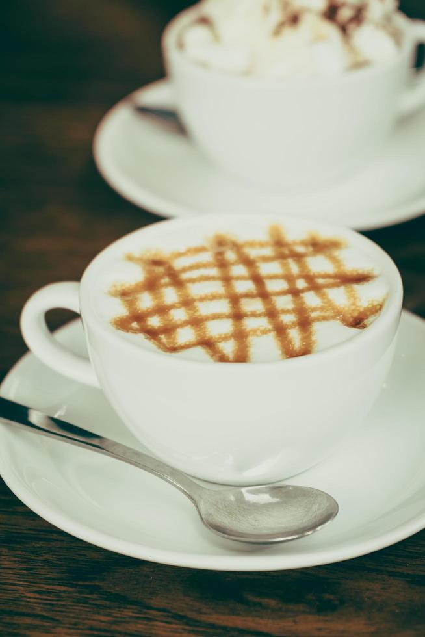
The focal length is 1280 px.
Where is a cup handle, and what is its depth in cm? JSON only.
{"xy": [47, 338], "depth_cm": 42.6}
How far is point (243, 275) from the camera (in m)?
0.423
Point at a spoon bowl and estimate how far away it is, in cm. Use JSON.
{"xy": [266, 513], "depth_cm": 38.2}
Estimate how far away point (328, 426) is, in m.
0.390
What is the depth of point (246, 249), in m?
0.439
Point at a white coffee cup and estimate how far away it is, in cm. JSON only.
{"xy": [223, 394], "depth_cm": 37.1}
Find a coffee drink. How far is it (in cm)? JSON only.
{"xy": [226, 322], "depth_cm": 39.8}
